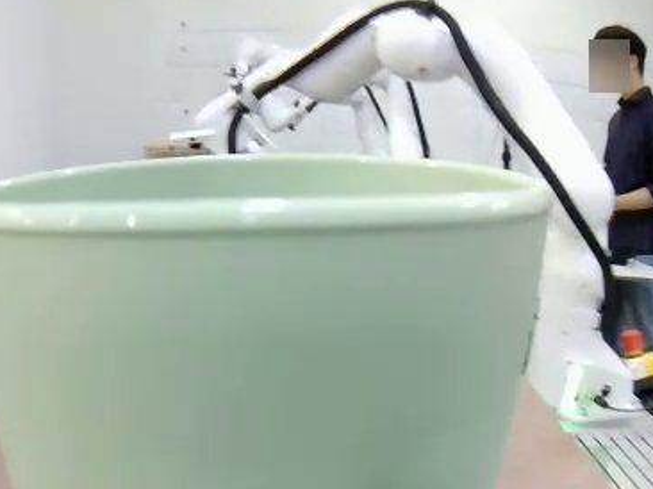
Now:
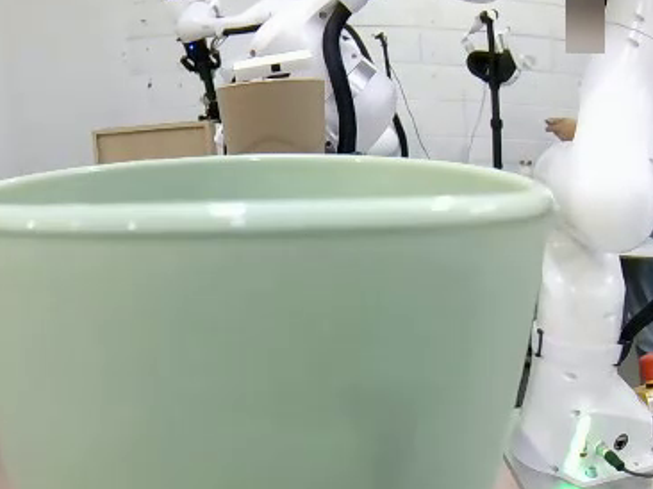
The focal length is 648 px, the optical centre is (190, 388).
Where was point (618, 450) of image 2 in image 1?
[604, 396]
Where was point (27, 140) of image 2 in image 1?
[67, 155]
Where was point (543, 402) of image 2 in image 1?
[543, 356]
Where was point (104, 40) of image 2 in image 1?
[145, 65]
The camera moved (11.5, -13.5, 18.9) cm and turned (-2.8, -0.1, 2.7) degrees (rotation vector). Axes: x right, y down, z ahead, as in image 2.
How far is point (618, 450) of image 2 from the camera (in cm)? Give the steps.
In image 1: (604, 396)
Lens distortion: too large to triangulate
Depth: about 67.9 cm
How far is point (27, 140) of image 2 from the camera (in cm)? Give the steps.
In image 1: (67, 155)
Lens distortion: too large to triangulate
Depth: about 335.2 cm
